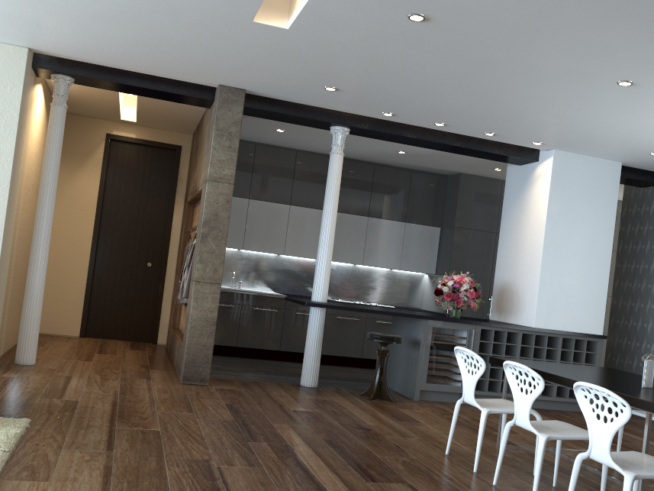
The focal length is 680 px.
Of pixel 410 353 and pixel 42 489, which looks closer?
pixel 42 489

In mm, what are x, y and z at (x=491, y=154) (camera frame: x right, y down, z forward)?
(1946, -1071, 8051)

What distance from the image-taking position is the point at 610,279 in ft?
35.2

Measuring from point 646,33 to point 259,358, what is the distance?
249 inches

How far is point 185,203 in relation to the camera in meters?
9.38

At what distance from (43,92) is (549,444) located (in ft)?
20.8

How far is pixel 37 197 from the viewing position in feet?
26.1

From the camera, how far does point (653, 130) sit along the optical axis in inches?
258

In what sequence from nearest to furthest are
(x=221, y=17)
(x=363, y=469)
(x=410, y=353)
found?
(x=363, y=469)
(x=221, y=17)
(x=410, y=353)

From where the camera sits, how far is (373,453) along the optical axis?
191 inches

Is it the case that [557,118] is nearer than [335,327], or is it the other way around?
[557,118]

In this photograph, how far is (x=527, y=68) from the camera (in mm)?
5257

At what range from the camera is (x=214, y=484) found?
3.71 metres

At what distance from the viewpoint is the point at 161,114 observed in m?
8.53

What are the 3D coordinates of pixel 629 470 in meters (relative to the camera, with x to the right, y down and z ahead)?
(1.51, 1.13, 3.39)

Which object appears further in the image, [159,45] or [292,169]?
[292,169]

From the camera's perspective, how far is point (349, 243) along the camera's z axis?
32.7ft

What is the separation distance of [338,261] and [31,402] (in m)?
5.48

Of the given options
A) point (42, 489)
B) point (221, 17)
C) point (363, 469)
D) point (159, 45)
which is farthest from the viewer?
point (159, 45)

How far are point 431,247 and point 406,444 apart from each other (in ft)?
17.7

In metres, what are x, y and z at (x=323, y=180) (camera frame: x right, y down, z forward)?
(-0.06, -0.94, 9.85)

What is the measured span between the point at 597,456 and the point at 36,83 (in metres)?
6.20

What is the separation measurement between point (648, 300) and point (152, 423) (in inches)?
257
